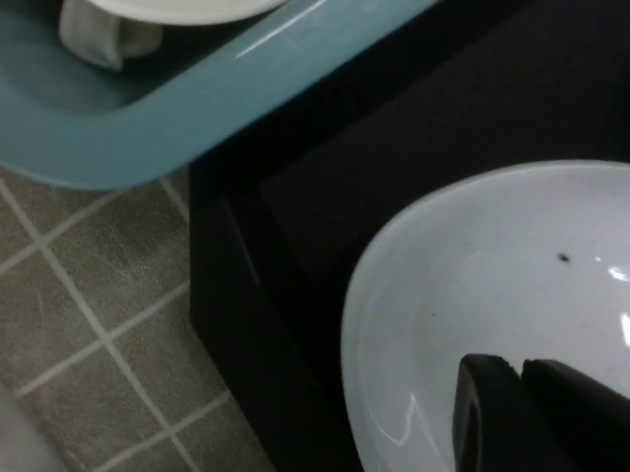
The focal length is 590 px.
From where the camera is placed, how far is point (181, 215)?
0.649 ft

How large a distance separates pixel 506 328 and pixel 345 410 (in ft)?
0.202

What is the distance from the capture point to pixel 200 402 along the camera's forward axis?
0.206 meters

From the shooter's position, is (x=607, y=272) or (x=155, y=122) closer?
(x=155, y=122)

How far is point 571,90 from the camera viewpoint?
208 mm

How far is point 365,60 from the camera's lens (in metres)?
0.200

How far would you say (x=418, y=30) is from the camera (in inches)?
7.90

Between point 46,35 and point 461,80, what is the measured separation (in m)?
0.134

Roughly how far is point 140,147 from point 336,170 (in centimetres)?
10.0

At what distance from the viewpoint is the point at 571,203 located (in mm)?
191

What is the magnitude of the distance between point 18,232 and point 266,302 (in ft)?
0.286

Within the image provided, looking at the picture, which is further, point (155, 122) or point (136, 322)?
point (136, 322)

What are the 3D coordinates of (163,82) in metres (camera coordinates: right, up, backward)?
(-0.029, 0.030, -0.114)

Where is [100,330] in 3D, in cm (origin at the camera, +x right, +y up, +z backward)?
(-7.3, -3.2, -20.0)

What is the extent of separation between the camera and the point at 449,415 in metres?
0.197

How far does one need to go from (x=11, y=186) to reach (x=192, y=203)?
0.206ft

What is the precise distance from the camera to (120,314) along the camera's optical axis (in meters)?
0.200

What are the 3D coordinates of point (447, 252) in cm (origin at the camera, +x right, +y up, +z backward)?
(4.2, -0.5, -19.0)

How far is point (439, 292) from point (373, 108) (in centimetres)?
6.6

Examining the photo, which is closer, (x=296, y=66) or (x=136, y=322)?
(x=296, y=66)

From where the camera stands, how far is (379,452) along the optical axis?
186 mm
